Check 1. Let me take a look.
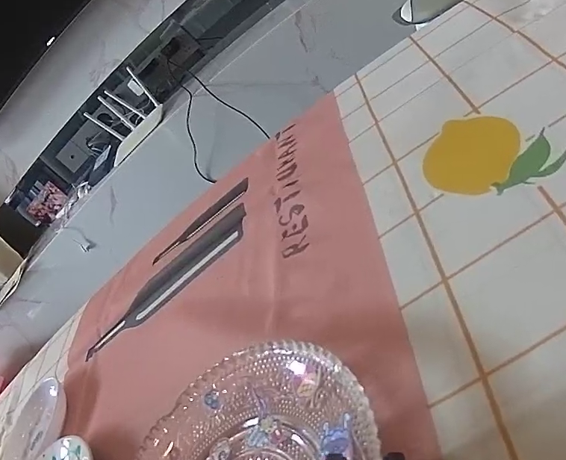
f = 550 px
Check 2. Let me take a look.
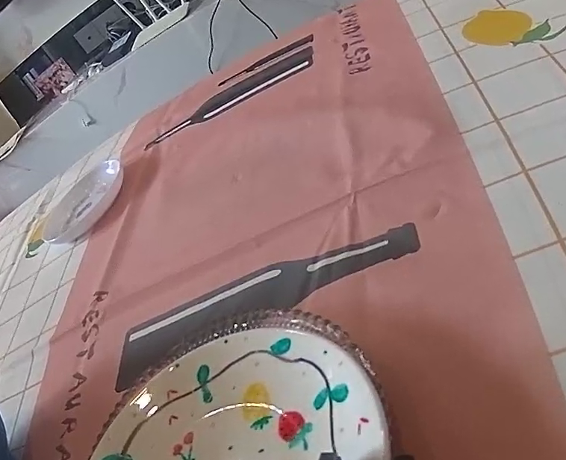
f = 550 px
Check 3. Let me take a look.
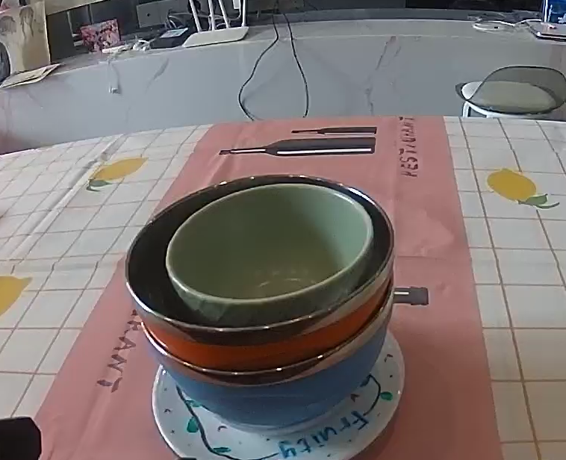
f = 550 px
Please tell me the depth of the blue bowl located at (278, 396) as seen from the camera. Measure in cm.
23.0 centimetres from the camera.
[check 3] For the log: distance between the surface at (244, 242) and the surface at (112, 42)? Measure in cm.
Roughly 183.7 centimetres in a straight line.
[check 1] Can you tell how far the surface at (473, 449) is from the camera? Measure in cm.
14.1 centimetres.
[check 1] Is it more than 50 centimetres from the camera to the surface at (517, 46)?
No
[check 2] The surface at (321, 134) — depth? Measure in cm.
The camera is 34.3 centimetres from the surface at (321, 134).
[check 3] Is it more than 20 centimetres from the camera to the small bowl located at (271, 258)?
Yes
